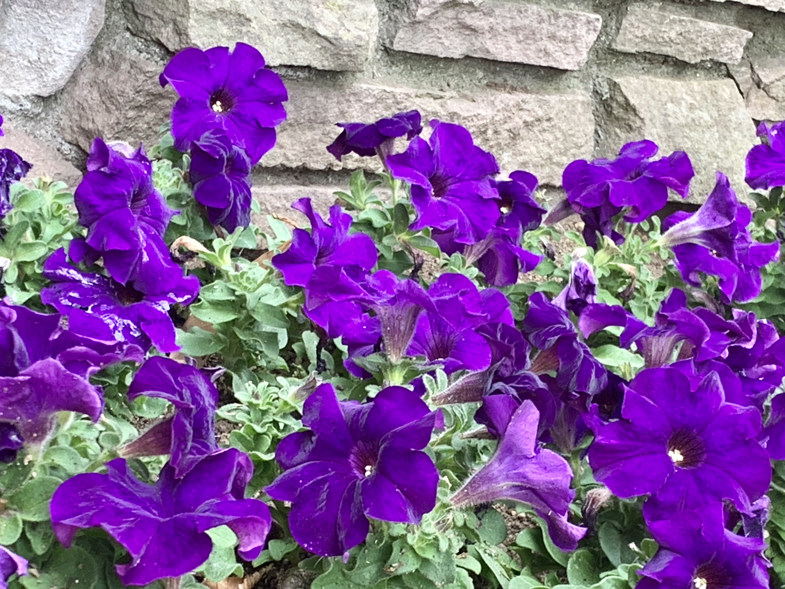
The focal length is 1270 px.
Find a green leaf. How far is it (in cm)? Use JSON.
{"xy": [221, 555], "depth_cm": 49.3}
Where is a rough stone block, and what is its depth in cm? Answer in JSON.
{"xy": [480, 112], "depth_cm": 96.3}
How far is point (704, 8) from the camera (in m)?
1.06
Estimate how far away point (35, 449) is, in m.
0.47
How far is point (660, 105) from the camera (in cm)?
105.4
